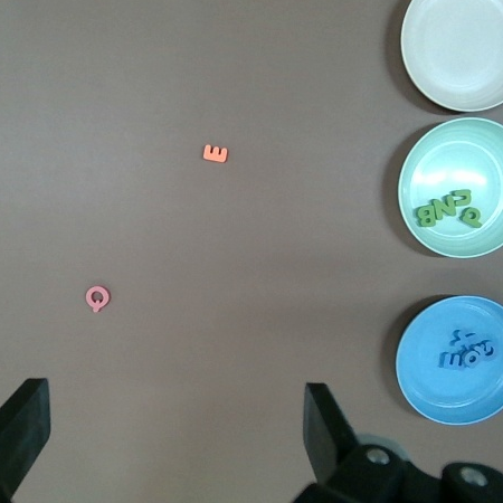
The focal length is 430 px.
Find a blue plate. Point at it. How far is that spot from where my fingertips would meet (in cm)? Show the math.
Where the fingertips would meet: at (177, 403), depth: about 16.4 cm
Blue plate: at (463, 359), depth: about 65.0 cm
Forward = object depth - fingertip depth = 65.0 - 16.4 = 48.6 cm
Right of the fingertips: about 40.2 cm
Down from the fingertips: about 11.9 cm
Straight-line distance = sqrt(forward^2 + right^2 + down^2) = sqrt(48.6^2 + 40.2^2 + 11.9^2) = 64.2 cm
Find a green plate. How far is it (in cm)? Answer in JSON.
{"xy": [467, 189], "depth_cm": 62.4}
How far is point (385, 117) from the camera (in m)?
0.622
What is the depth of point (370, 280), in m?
0.644
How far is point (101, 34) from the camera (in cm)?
60.1
